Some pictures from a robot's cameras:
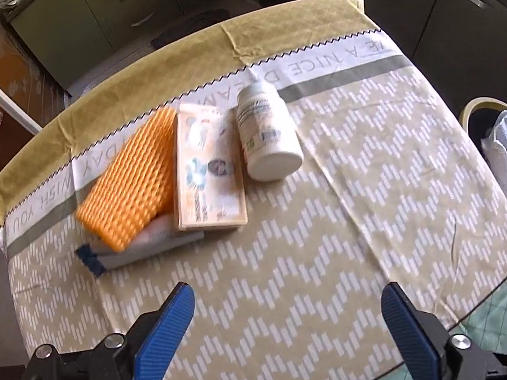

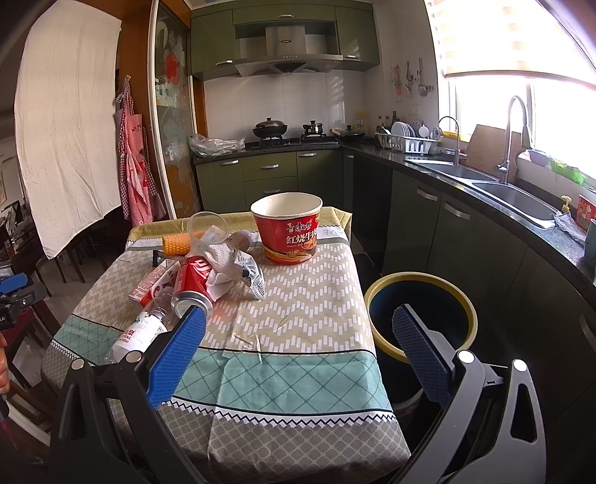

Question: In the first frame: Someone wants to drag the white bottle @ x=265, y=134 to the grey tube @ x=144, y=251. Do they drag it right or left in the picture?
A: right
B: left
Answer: B: left

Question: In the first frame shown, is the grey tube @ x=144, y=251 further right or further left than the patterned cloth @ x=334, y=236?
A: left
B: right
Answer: A: left

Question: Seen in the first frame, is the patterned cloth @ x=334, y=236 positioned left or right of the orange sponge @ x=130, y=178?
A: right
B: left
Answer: A: right

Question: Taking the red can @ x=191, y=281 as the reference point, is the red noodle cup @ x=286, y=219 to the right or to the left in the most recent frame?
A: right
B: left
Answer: A: right

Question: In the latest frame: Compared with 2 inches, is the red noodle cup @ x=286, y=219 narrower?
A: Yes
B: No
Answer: B: No

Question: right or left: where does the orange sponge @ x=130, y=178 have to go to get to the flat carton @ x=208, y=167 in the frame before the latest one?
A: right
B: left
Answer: A: right

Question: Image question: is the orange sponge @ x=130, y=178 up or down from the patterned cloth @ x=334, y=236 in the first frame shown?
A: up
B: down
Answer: A: up

